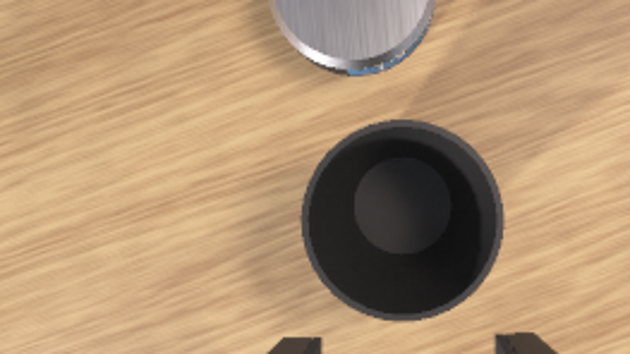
**Question:** Seen from the camera, which is farther off, the spot at pixel (413, 278) or the spot at pixel (73, 82)?
**Answer:** The spot at pixel (73, 82).

**Question:** Please tell me the depth of the cup located at (403, 221) as seen from the camera.
**Answer:** 0.328m.

**Question:** How far does the cup located at (403, 221) sit from the spot at pixel (413, 278)?
**Answer:** 0.046m.

**Question:** So how far away from us is the spot at pixel (219, 316) in this picture?
**Answer:** 0.349m.

